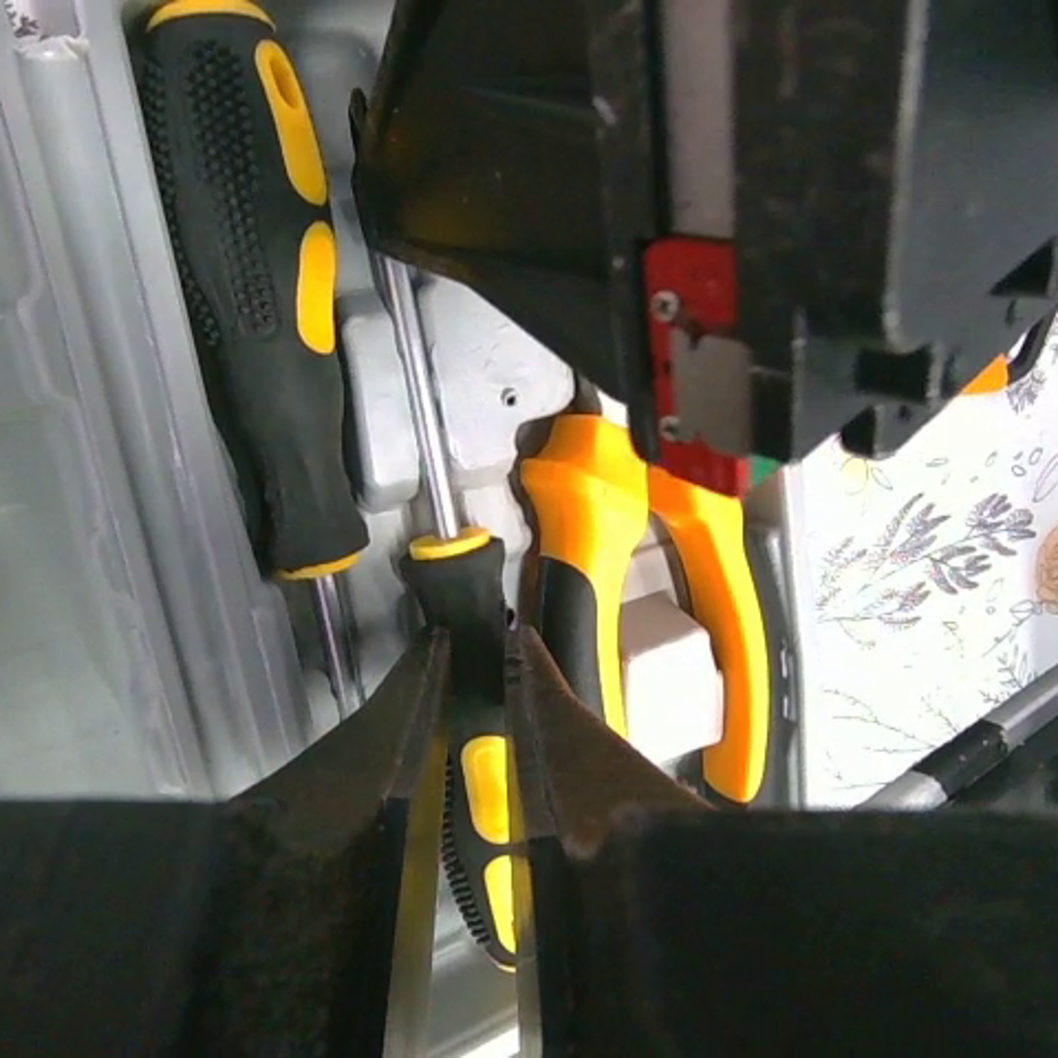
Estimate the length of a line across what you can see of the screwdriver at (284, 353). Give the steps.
Real size ~ 1.9 cm
Edges: (203, 372), (336, 341)
Size in the image = sqrt((336 - 203)**2 + (372 - 341)**2) = 137 px
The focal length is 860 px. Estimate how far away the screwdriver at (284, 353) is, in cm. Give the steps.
Depth = focal length * real size / size in the image = 860 * 1.9 / 137 = 11.9 cm
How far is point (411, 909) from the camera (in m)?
0.084
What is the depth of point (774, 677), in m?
0.187
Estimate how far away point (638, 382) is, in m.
0.062
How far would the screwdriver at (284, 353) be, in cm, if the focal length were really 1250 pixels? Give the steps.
Depth = focal length * real size / size in the image = 1250 * 1.9 / 137 = 17.3 cm
